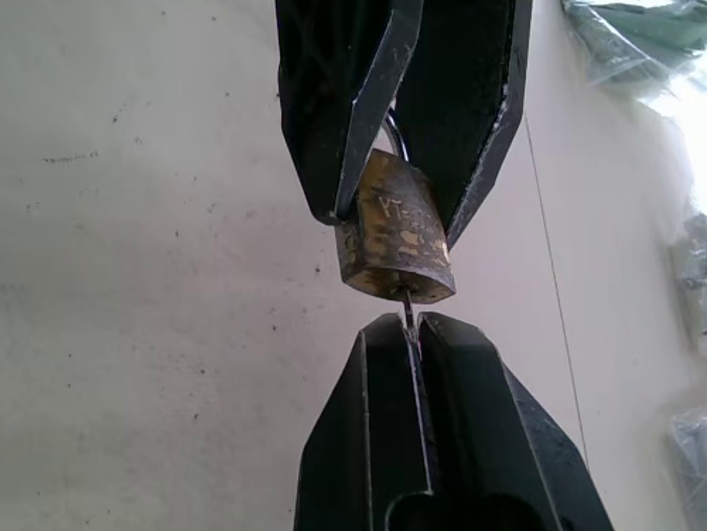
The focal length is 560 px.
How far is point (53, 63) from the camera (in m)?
0.15
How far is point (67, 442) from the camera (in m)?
0.12
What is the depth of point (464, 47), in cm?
10.4
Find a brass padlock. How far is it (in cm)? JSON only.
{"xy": [390, 241], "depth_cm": 9.2}
